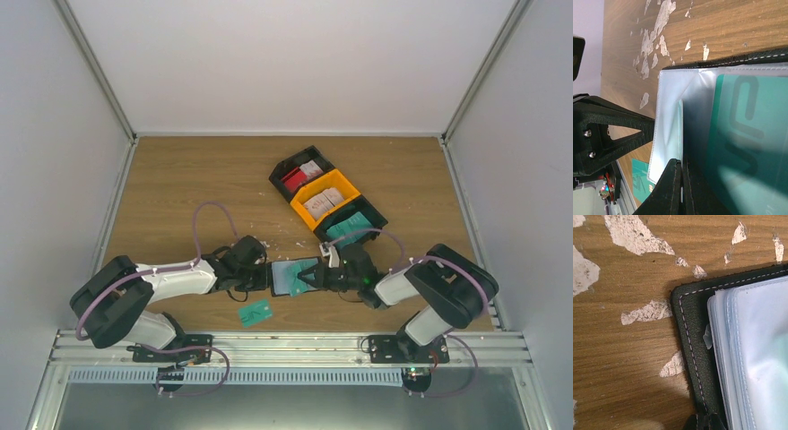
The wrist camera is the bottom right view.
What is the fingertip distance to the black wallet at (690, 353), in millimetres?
34 millimetres
